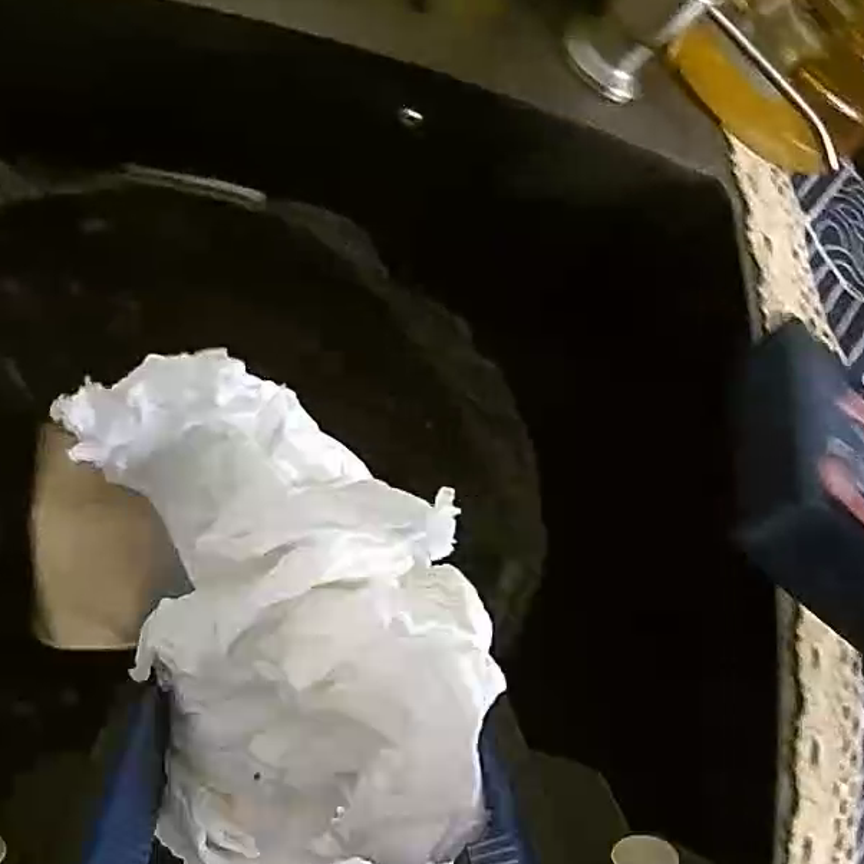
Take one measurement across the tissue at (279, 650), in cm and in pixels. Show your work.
Physical span ≈ 4.1 cm
Endpoints: (162, 680), (479, 600)
Span in pixels = √((479 − 162)² + (680 − 600)²) = 327 px
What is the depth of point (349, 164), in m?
0.32
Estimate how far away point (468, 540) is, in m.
0.29
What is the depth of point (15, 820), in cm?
8.5
